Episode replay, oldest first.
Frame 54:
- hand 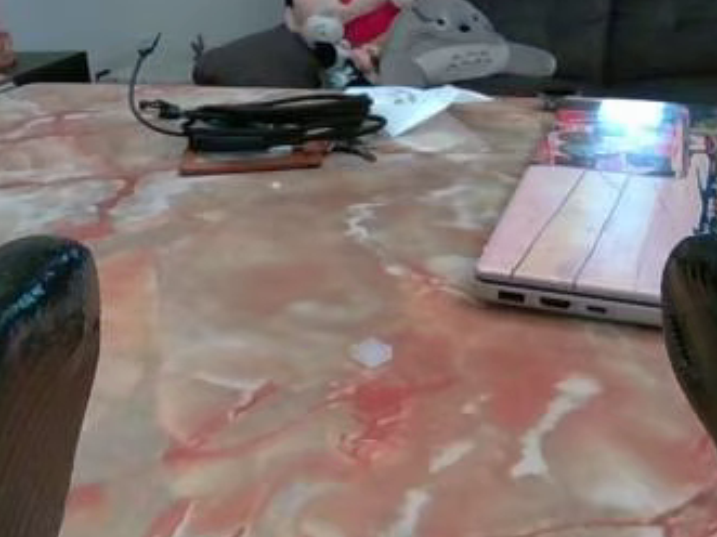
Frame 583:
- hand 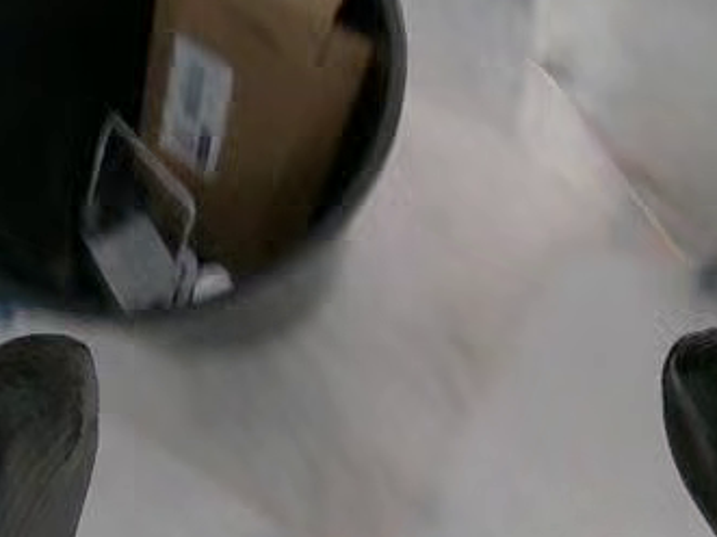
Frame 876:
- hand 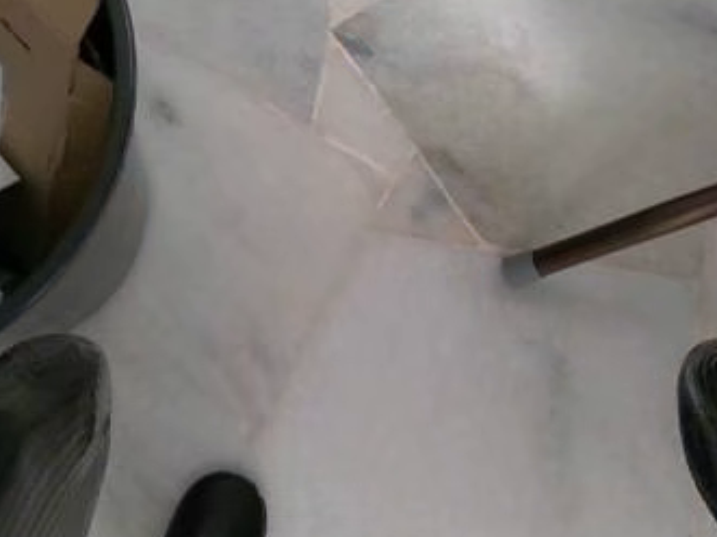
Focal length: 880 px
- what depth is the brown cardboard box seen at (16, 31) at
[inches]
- Roughly 18.2 inches.
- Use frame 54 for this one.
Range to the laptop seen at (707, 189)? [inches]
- Roughly 20.8 inches.
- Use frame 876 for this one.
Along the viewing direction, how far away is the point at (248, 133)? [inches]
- Roughly 27.1 inches.
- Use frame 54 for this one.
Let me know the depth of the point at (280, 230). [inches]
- Roughly 21.1 inches.
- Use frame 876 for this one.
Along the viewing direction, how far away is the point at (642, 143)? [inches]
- Roughly 28.8 inches.
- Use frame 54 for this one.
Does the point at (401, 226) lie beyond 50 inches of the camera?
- Nope.
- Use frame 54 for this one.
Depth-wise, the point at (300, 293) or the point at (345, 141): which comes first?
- The point at (300, 293).
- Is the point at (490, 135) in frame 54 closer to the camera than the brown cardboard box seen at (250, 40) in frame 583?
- Nope.
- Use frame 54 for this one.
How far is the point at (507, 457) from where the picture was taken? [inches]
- Roughly 12.8 inches.
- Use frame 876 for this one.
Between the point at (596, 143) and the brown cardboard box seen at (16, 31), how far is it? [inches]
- Roughly 18.0 inches.
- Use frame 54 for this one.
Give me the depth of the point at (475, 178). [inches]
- Roughly 24.2 inches.
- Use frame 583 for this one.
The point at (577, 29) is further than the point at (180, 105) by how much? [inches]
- Roughly 7.1 inches.
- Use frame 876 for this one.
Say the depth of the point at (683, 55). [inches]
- Roughly 29.3 inches.
